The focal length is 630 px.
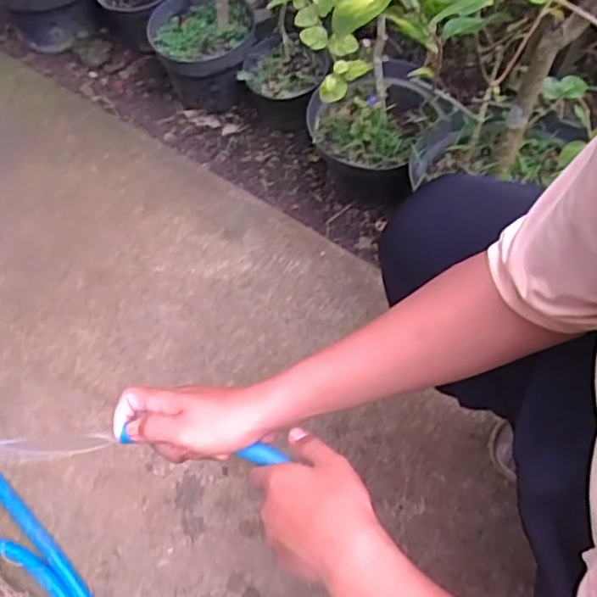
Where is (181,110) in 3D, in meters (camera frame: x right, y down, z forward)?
(-0.228, -0.364, 1.221)

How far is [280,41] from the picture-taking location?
1177 mm

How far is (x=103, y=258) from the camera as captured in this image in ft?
3.178

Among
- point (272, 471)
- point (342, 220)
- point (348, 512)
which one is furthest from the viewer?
point (342, 220)

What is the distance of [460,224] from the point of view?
598 mm

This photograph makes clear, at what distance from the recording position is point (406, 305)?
50.3cm

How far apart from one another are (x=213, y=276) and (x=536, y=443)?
1.940 ft

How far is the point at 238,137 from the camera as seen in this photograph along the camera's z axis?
1.193 metres

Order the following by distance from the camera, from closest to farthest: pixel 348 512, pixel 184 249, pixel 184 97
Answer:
pixel 348 512
pixel 184 249
pixel 184 97

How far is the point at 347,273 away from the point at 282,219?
0.149 m

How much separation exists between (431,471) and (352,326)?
0.230m

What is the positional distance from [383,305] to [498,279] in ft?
1.584

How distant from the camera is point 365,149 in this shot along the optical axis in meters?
1.012

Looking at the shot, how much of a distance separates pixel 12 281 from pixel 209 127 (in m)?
0.469

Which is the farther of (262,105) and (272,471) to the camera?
(262,105)

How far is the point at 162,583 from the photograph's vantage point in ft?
2.516

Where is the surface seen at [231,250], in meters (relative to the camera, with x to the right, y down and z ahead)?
(-0.105, -0.075, 0.991)

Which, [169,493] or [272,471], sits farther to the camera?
[169,493]

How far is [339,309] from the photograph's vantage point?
93.8 cm

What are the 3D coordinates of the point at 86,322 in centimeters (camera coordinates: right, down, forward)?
(-31.3, 3.6, 92.8)

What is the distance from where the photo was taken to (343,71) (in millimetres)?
867

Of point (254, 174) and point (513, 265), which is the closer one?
point (513, 265)

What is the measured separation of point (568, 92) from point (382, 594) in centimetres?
74.9
